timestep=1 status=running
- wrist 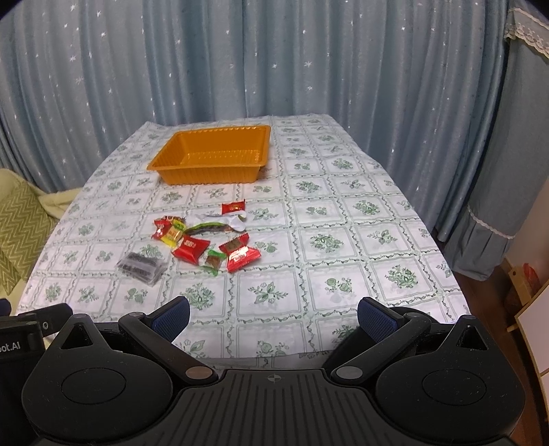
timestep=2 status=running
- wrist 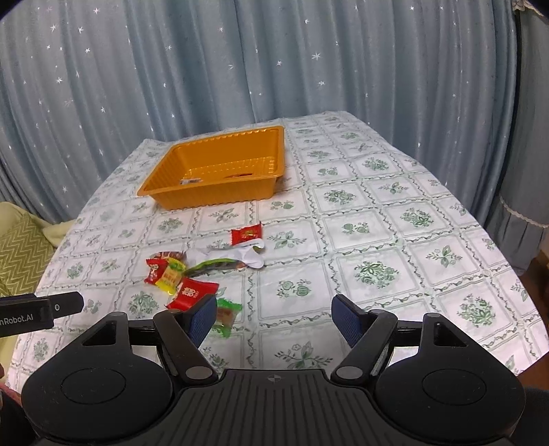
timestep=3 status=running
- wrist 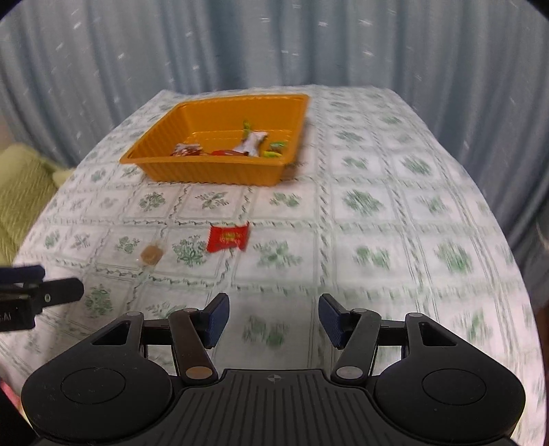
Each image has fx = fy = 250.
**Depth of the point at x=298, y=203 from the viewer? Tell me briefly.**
Approximately 32.2 centimeters.

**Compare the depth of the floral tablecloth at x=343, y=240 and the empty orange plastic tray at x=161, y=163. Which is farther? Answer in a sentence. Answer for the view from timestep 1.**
The empty orange plastic tray sits farther back.

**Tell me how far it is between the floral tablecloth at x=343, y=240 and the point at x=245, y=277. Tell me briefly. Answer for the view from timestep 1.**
Close to 17.3 centimeters.

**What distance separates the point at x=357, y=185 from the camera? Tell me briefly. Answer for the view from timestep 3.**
About 33.4 centimeters.

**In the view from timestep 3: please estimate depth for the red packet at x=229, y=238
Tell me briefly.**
28.1 centimeters.

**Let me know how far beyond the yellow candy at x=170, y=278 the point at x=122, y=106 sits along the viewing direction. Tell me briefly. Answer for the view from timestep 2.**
44.5 centimeters, approximately.

